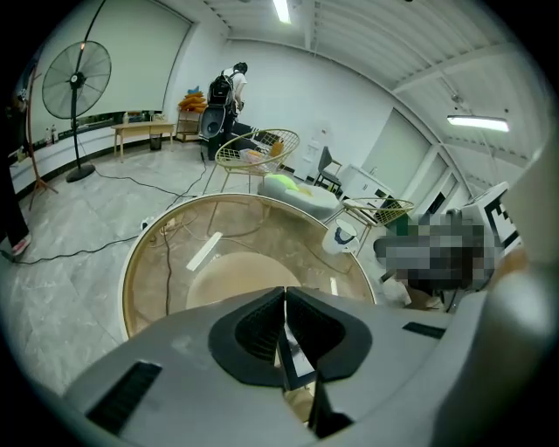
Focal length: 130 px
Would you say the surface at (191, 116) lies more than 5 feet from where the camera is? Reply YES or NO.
YES.

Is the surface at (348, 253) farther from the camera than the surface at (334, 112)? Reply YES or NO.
NO.

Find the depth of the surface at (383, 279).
Close to 3.9 feet.

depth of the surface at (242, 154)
I'd say 5.7 feet.

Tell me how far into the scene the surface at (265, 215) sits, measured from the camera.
About 1.7 feet from the camera.

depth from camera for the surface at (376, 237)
Around 6.4 feet.

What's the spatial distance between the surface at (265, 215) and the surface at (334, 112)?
roughly 9.5 feet

